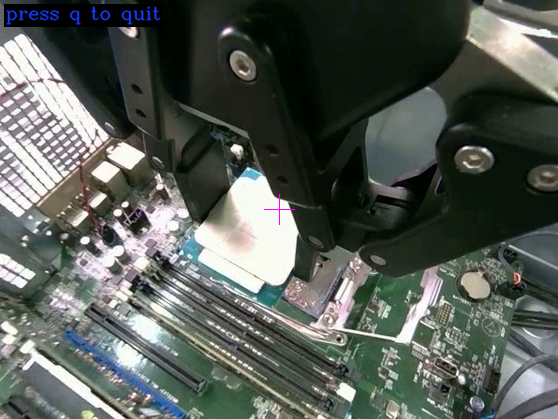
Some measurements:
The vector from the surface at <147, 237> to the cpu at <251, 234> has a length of 13.8 cm.
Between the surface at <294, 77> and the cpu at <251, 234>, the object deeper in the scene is the cpu at <251, 234>.
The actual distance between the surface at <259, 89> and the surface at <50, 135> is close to 20.2 cm.
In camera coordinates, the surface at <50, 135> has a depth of 21.4 cm.
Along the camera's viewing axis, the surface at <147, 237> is 25.7 cm out.
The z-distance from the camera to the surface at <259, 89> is 6.7 cm.
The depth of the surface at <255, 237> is 14.8 cm.
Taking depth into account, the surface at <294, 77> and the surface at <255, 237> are 8.9 cm apart.
